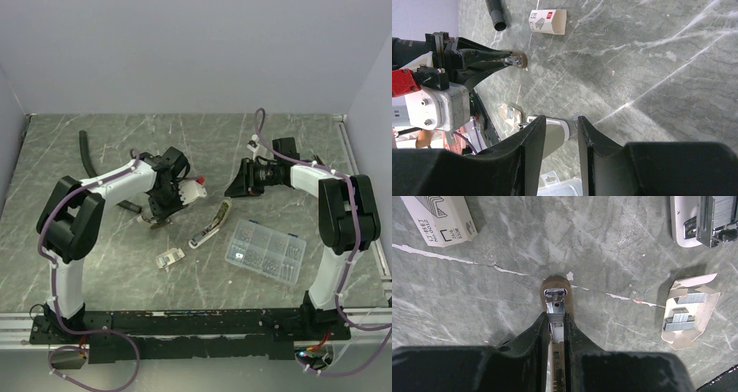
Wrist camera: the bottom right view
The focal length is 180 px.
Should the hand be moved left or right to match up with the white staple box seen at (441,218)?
left
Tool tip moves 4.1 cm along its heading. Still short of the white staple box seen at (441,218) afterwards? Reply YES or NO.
NO.
